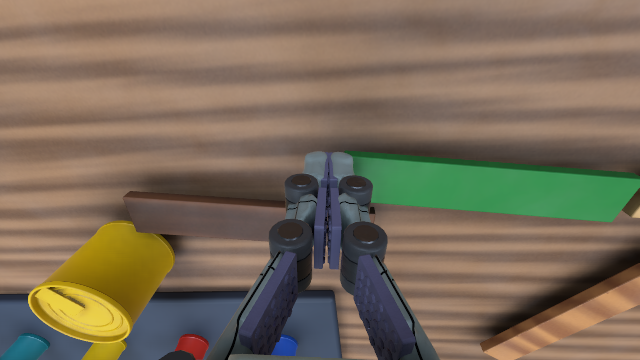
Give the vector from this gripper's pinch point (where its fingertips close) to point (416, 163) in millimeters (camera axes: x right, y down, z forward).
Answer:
(48, -12, 11)

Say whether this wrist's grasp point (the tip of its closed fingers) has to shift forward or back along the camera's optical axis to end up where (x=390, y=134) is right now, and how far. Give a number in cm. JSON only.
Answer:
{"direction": "forward", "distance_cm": 2.4}

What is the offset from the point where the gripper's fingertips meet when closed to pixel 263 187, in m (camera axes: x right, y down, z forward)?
(-0.042, 0.002, 0.049)

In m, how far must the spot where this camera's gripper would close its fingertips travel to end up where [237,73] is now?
0.079

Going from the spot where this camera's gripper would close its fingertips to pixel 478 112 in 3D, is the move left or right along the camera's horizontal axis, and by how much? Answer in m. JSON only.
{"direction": "right", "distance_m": 0.083}

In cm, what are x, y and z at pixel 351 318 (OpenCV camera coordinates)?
(3.0, 13.0, 26.2)

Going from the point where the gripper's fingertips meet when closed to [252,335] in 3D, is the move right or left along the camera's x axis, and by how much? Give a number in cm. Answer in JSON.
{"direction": "left", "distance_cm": 2.0}

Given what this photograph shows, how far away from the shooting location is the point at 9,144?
184 mm

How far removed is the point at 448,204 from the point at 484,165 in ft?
0.095

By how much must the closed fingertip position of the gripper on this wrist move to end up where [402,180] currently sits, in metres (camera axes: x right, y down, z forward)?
(0.042, -0.003, 0.017)

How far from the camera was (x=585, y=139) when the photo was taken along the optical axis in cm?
15.8

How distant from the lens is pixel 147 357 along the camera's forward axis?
0.992ft

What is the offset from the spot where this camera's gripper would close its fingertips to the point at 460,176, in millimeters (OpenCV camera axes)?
(73, -5, 13)

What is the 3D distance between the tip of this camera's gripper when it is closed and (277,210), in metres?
0.048

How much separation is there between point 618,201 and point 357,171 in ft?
0.480

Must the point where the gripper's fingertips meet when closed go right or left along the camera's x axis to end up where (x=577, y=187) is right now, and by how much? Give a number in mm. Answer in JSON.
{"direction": "right", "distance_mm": 137}

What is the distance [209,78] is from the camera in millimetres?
153

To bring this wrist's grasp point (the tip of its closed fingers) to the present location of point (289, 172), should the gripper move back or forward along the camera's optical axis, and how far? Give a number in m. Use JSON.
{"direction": "forward", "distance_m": 0.042}

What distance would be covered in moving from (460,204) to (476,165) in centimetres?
2.6

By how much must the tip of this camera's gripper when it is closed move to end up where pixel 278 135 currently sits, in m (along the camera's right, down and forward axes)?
(-0.029, -0.030, 0.029)
